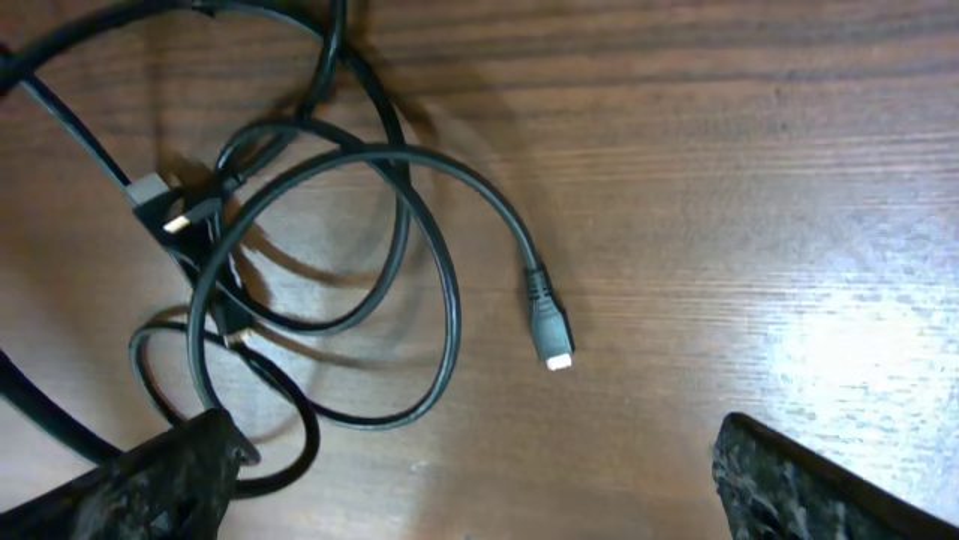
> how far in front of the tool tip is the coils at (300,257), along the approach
126 mm
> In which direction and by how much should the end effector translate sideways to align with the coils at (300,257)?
79 mm left
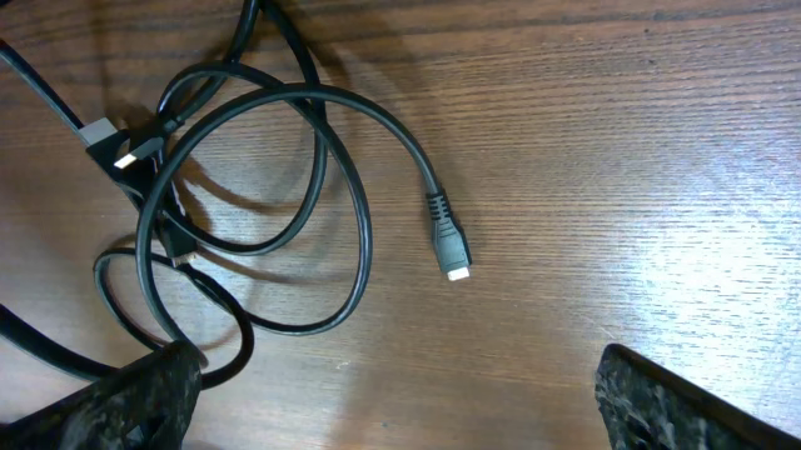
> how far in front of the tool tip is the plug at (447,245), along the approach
89 mm
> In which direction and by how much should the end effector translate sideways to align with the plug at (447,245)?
22 mm right
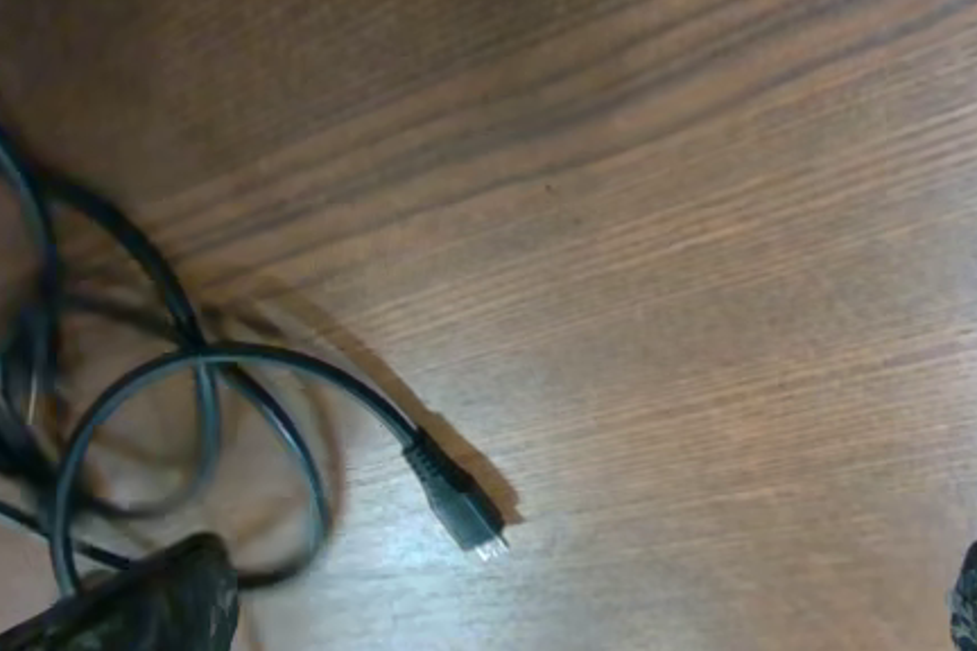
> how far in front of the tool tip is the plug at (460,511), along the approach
112 mm
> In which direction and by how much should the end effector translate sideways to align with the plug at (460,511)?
42 mm left
